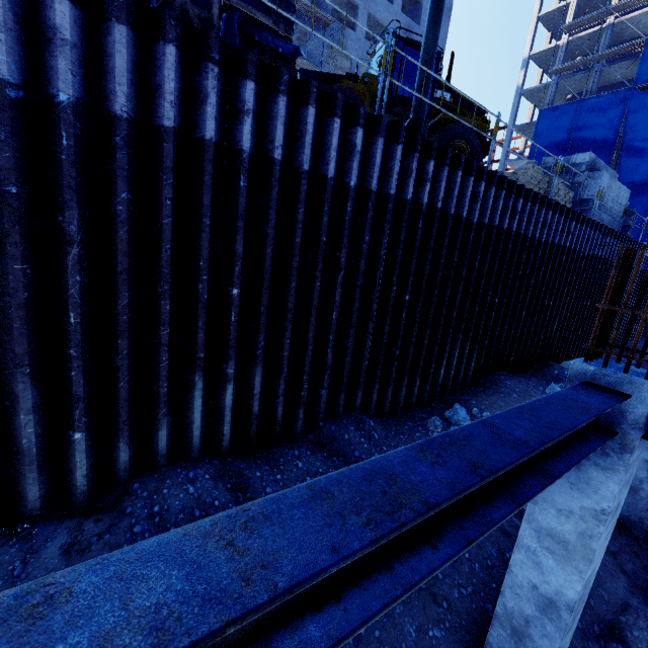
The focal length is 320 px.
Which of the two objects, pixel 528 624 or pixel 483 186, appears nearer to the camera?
pixel 528 624

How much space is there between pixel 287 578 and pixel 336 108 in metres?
6.02

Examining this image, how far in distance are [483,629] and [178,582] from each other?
555 centimetres

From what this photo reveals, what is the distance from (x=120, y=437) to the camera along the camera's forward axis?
4605 millimetres

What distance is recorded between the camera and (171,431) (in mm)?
5090

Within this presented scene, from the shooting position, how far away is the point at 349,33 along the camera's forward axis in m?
29.8

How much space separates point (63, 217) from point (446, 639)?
695 cm

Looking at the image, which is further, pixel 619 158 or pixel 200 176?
pixel 619 158

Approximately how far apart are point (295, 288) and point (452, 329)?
5057 millimetres

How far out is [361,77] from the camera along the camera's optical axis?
31.5ft

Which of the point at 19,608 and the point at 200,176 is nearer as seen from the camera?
the point at 19,608

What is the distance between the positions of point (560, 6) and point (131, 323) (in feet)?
184

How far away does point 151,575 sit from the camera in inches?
32.9

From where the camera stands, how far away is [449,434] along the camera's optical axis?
5.69 feet

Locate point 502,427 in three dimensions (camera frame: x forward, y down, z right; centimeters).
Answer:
(189, 61, 104)

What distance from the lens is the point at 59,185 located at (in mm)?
3609

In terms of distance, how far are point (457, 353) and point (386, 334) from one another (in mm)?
3090

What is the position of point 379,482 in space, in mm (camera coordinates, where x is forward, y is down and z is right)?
(1295, 633, 221)

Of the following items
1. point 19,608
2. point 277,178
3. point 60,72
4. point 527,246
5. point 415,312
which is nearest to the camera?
point 19,608

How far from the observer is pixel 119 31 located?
3.55 meters

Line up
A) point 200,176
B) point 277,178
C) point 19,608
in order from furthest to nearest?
1. point 277,178
2. point 200,176
3. point 19,608

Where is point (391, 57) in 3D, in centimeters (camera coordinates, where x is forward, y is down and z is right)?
(598, -492, 124)

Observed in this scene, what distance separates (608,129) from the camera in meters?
31.8
